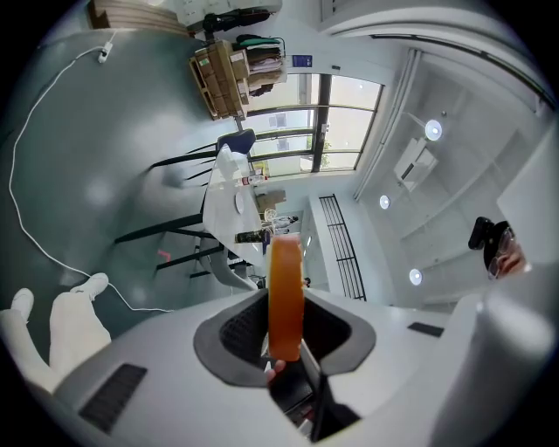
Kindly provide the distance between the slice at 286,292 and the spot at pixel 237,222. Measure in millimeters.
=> 838 millimeters.
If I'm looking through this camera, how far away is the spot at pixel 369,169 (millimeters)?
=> 4056 millimeters.
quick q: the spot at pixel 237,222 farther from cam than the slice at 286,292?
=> Yes.
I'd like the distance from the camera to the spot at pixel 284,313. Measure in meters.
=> 0.075 meters.
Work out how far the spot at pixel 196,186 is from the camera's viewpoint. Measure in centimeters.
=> 144.9 centimeters.
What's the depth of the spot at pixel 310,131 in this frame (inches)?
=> 131.3 inches.
